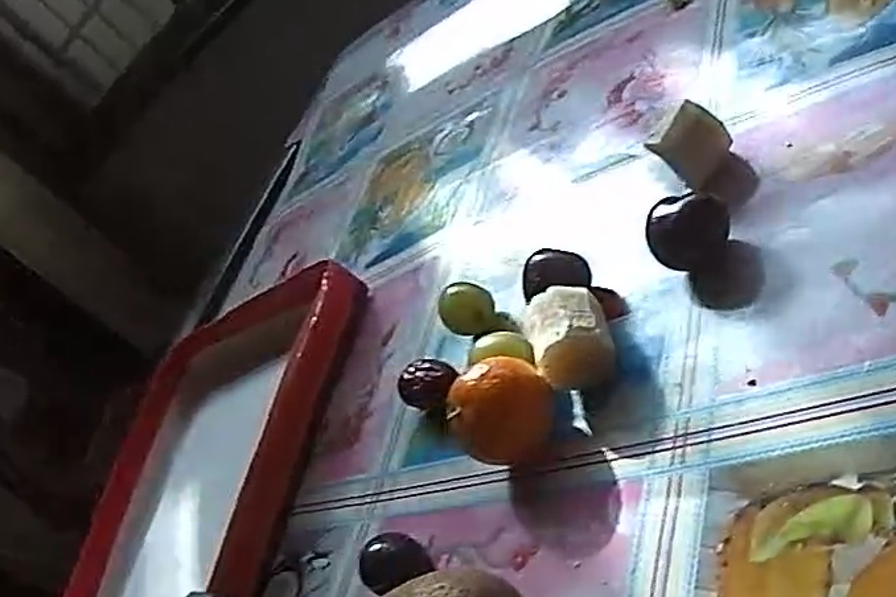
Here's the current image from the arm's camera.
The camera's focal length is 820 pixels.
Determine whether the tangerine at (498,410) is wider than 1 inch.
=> yes
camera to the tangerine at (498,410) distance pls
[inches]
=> 10 inches
